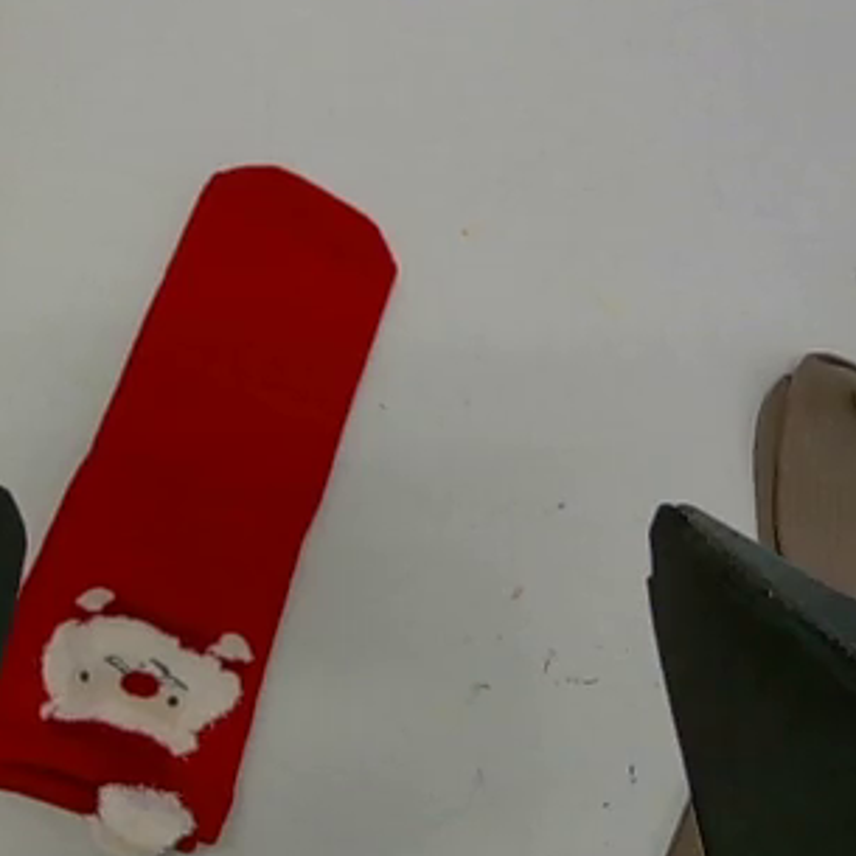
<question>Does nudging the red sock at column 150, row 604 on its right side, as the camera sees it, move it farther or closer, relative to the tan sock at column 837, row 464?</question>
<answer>farther</answer>
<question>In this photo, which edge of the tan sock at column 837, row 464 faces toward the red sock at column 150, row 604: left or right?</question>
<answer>left</answer>
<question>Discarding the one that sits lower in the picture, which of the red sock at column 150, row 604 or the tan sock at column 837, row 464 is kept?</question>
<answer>the tan sock</answer>
